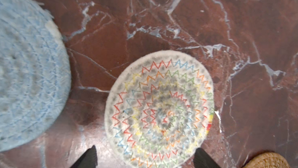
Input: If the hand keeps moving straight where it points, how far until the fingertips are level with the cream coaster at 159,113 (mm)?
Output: 33
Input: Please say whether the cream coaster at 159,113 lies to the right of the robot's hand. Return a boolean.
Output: True
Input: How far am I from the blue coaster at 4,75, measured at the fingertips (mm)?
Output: 104
